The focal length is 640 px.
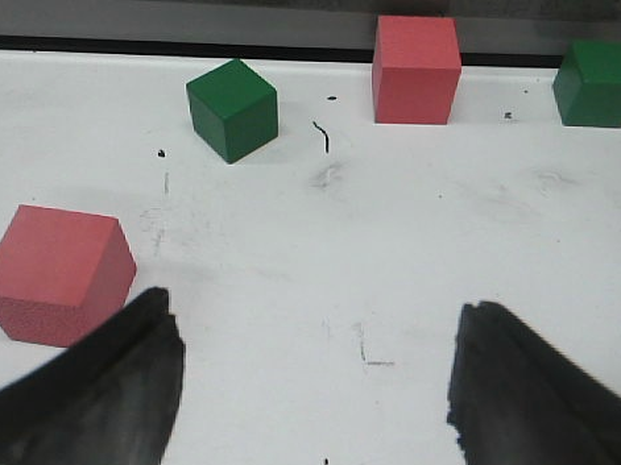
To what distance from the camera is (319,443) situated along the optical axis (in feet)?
1.22

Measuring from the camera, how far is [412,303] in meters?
0.42

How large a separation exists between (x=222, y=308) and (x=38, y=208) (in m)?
0.12

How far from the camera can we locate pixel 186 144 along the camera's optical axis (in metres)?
0.49

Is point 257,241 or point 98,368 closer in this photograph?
point 98,368

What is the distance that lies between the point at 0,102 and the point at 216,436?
322 millimetres

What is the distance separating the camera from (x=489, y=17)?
50.8cm

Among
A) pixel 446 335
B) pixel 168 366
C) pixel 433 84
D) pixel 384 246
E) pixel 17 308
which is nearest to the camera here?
pixel 168 366

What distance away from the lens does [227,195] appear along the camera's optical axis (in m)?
0.47

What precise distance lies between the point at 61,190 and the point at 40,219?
92 mm

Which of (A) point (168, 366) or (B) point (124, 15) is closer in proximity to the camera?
(A) point (168, 366)

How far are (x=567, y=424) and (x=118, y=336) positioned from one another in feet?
0.21

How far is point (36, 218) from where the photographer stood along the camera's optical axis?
1.249 ft

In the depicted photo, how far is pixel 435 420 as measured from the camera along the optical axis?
1.241ft

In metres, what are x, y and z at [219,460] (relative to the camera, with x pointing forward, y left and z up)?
(0.364, 0.049, -0.124)

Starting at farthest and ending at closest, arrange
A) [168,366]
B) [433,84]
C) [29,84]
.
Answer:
1. [29,84]
2. [433,84]
3. [168,366]

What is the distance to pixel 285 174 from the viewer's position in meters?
0.48

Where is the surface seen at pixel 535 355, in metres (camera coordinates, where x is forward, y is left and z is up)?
(0.093, -0.032, -0.017)

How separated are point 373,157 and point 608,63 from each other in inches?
7.60

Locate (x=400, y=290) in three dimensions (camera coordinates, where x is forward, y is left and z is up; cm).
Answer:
(42.6, -5.9, -3.8)

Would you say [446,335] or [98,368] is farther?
[446,335]

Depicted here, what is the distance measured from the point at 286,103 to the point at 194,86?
0.09 m

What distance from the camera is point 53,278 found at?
14.14 inches
